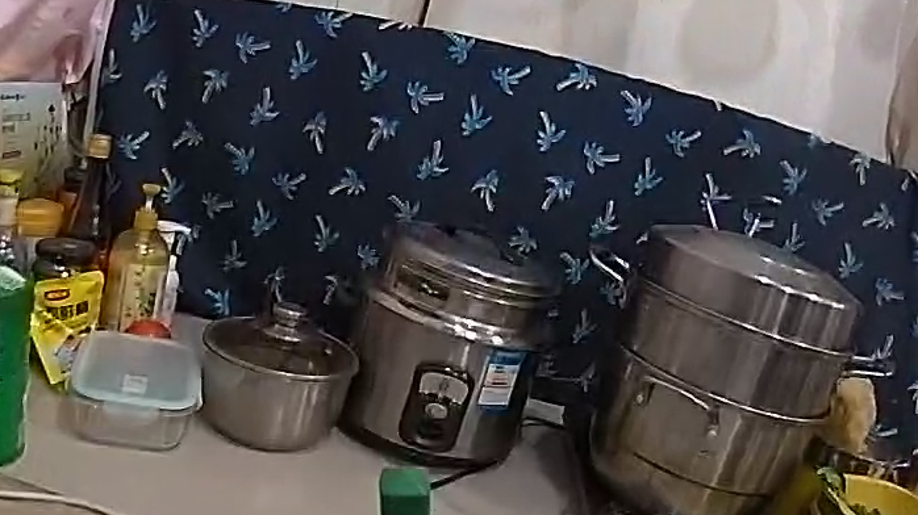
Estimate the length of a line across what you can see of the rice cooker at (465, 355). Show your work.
Real span ≈ 21.5 cm
Endpoints: (359, 321), (529, 377)
Apparent span = √((529 - 359)² + (377 - 321)²) = 179 px
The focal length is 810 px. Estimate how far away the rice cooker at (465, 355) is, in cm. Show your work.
Distance from the camera = focal length × real span / apparent span = 810 × 21.5 / 179 = 97.3 cm
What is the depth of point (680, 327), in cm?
84.6
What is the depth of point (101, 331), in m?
1.005
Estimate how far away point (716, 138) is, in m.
1.078
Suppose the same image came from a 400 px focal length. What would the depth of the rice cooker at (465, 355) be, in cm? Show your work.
Distance from the camera = focal length × real span / apparent span = 400 × 21.5 / 179 = 48.0 cm
